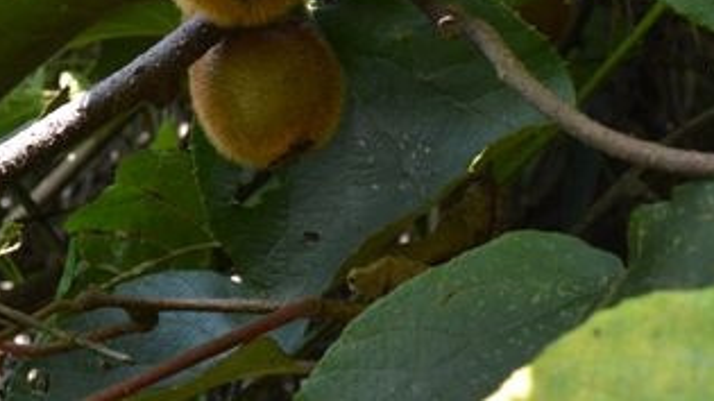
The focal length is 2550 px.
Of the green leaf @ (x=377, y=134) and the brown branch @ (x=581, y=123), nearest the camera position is the brown branch.
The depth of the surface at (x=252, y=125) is 63.4 centimeters.
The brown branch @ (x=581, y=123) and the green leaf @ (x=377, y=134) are 11.2 centimeters apart.
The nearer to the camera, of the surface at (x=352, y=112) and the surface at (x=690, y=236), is the surface at (x=690, y=236).
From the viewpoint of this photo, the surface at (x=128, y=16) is 74.1 centimeters away.
